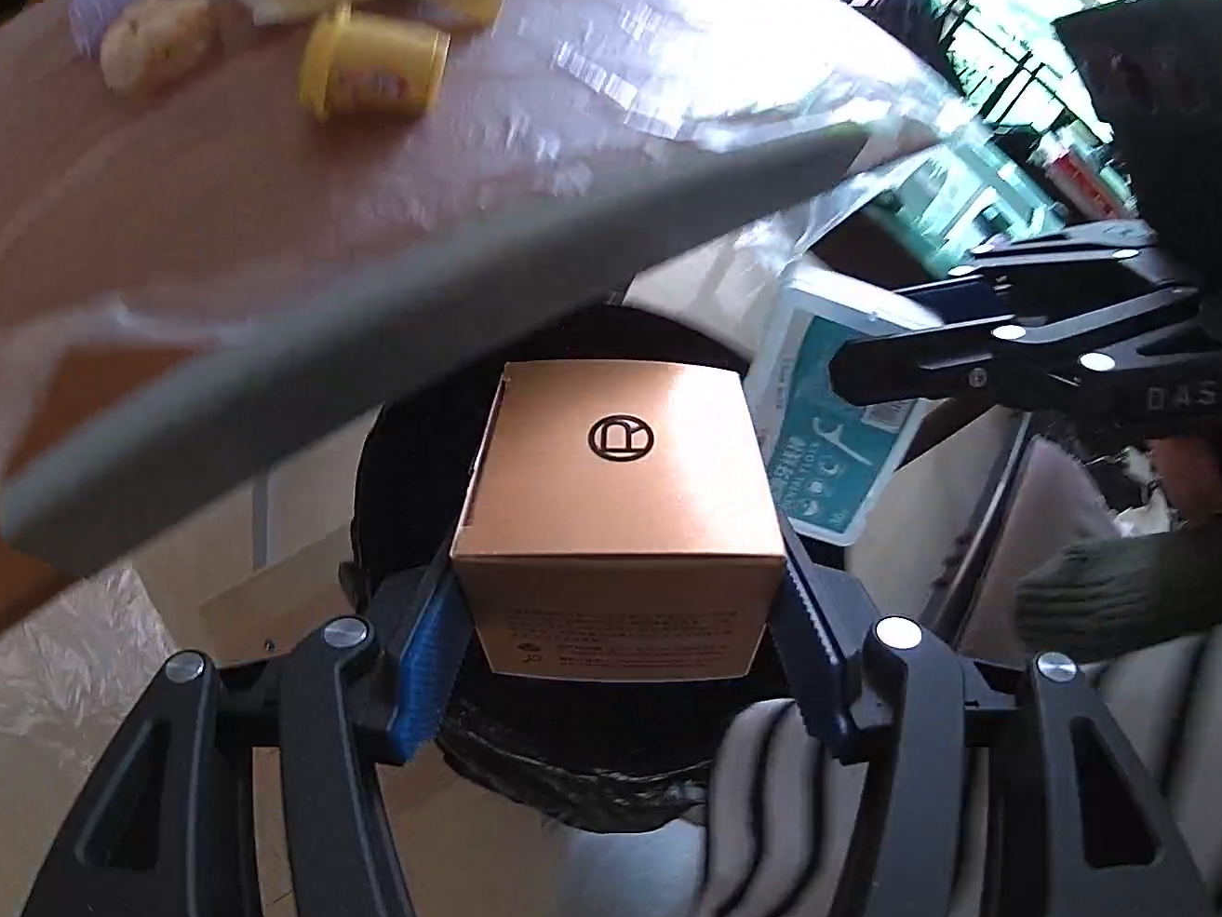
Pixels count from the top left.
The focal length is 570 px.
Imagine the robot picked up the brown cardboard box near (624,467) and placed it at the plastic box near (817,450). Would it have moved the object closer to the camera or farther from the camera? Answer: Farther
Considering only horizontal position, should the plastic box near (817,450) be moved right or left to be centred in the frame? Answer: Left
Which direction, right or left, would a robot push the plastic box near (817,450) to get it to the brown cardboard box near (624,467)? Answer: Left
Is the brown cardboard box near (624,467) too wide to go between the gripper's fingers at their full opening of 0.09 metres? Answer yes or no. Answer: No
